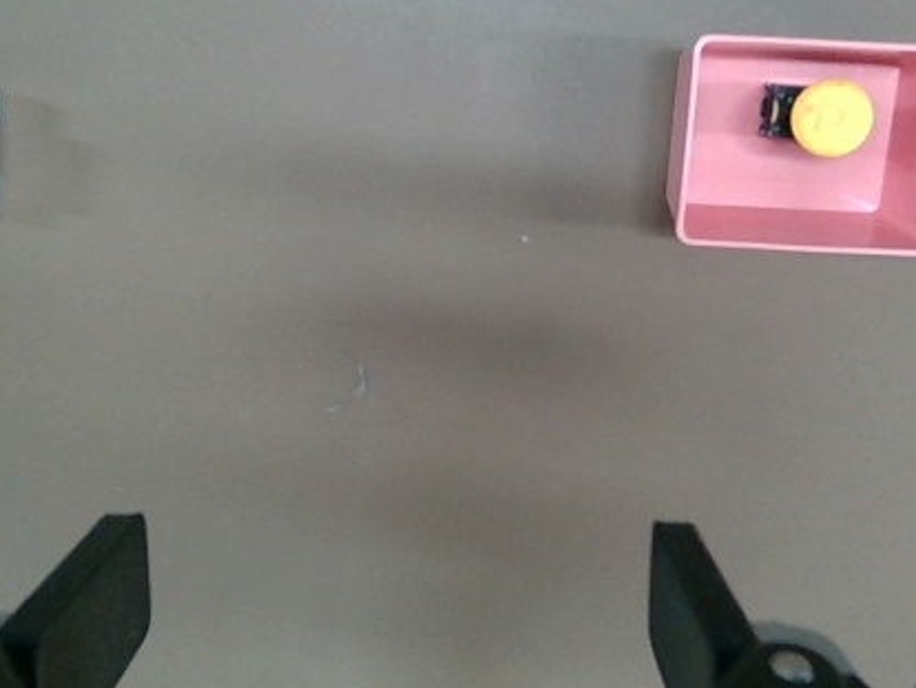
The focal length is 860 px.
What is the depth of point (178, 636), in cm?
60.1
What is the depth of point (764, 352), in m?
0.539
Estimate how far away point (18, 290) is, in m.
0.545
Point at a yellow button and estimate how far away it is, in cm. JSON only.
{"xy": [835, 116], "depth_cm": 42.3}
